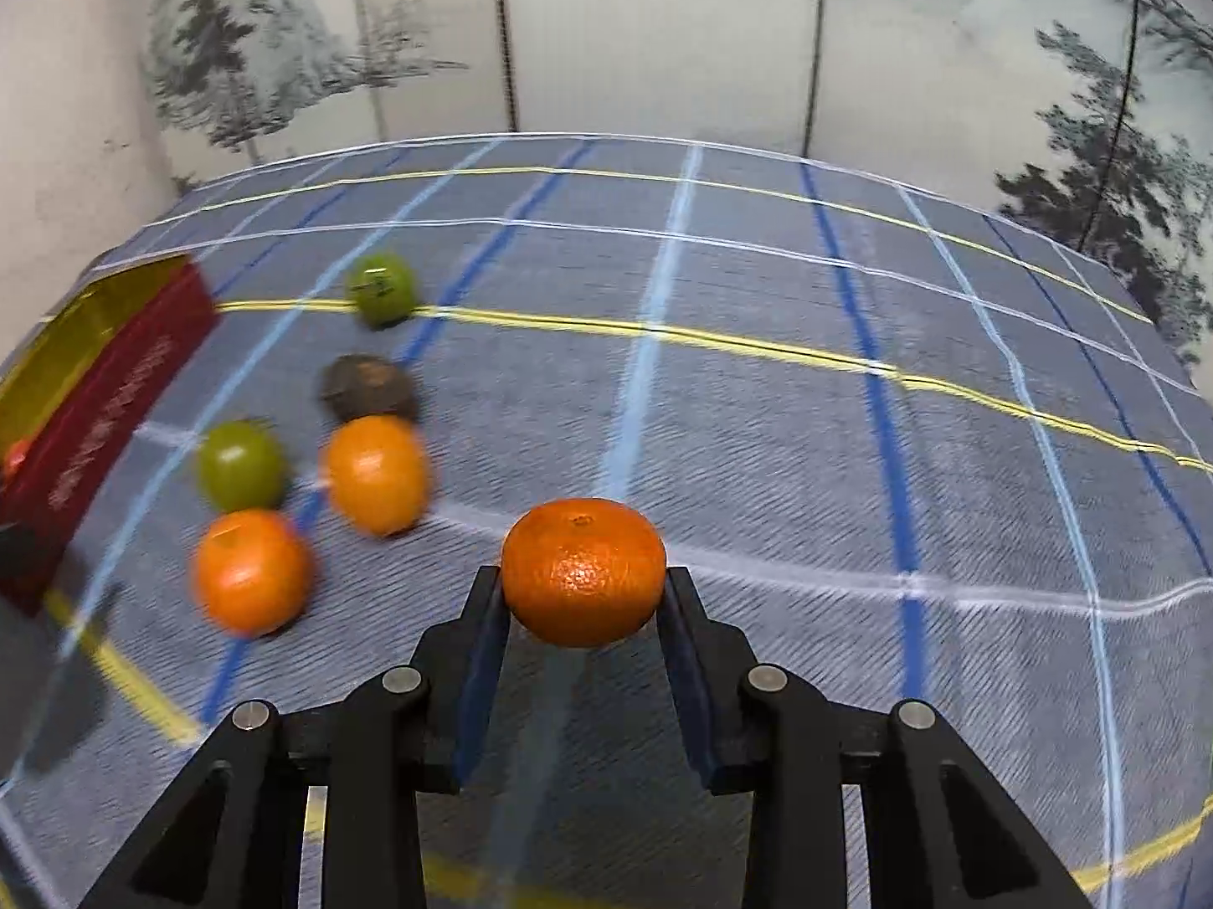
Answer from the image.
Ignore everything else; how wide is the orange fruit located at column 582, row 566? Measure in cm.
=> roughly 3.5 cm
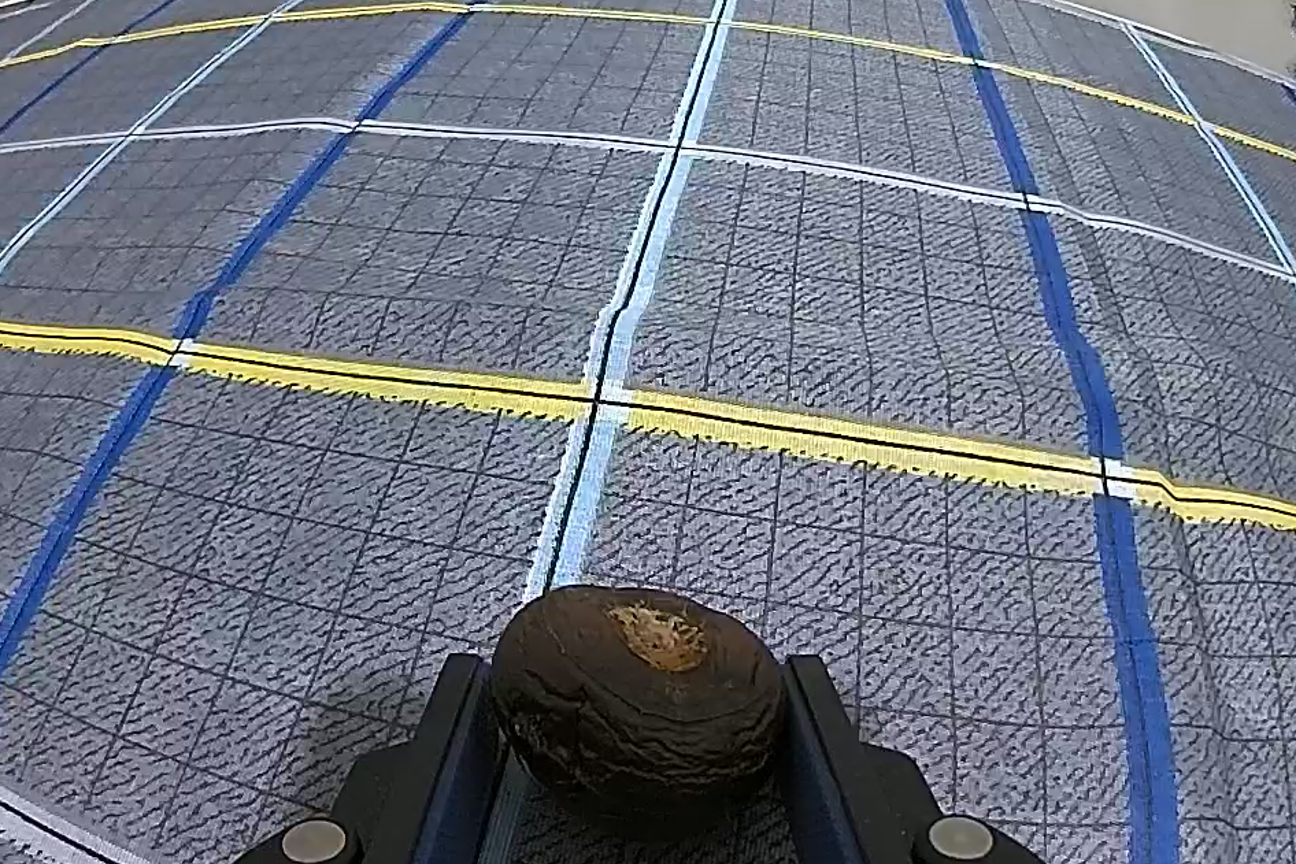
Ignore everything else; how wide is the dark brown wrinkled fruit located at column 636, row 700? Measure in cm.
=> roughly 3.8 cm
